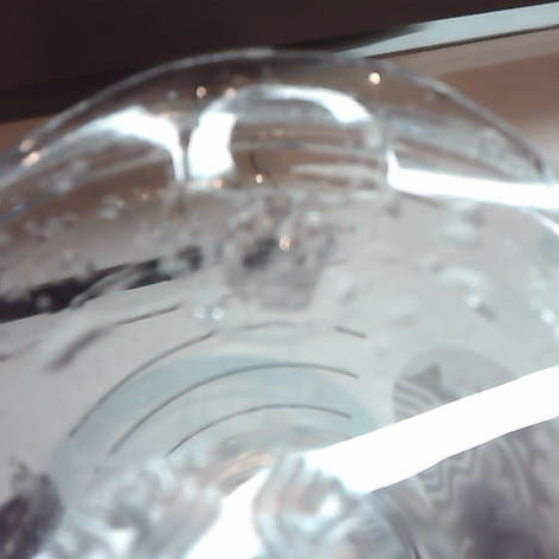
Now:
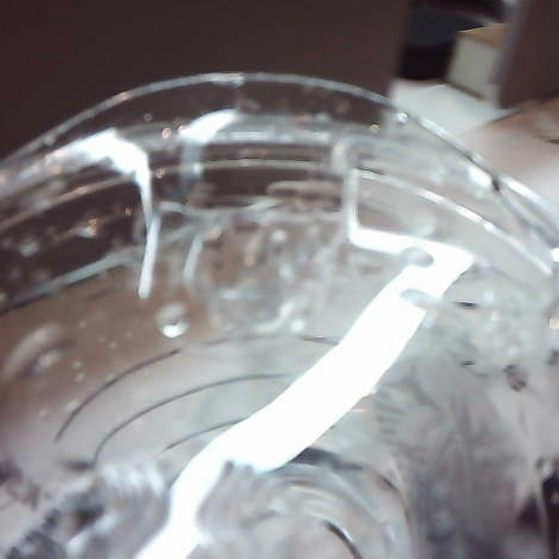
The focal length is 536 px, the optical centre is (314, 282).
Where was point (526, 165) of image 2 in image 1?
out of view
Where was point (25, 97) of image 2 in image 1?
out of view
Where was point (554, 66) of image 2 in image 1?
out of view
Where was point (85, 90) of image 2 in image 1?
out of view
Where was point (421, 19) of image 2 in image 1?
out of view
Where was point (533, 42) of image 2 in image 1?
out of view
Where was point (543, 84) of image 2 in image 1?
out of view
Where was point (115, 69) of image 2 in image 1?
out of view
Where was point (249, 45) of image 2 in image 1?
out of view
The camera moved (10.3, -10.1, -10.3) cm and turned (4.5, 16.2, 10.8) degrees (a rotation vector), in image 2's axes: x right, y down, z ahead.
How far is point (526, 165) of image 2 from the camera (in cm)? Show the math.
Same point in image 1: out of view, so can't triangulate
Estimated depth: about 64.6 cm
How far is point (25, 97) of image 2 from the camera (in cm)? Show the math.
Same point in image 1: out of view, so can't triangulate
Estimated depth: about 32.7 cm
